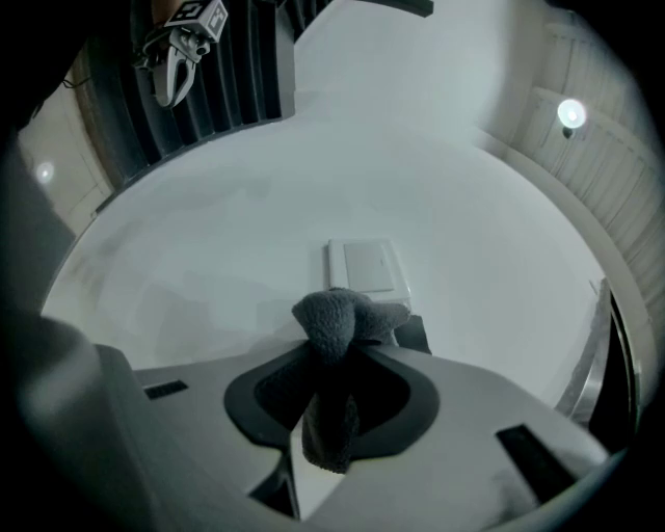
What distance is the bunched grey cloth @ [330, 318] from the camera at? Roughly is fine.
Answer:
0.09 m
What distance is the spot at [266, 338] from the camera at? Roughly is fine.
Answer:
0.12 m
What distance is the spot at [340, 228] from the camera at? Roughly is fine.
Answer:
0.21 m
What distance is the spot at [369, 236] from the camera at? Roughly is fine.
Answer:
0.20 m
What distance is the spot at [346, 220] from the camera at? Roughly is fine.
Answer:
0.22 m
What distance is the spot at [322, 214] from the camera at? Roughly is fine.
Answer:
0.22 m
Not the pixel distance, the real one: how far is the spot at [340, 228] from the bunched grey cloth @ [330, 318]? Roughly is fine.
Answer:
0.14 m
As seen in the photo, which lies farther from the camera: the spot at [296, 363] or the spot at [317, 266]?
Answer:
the spot at [317, 266]
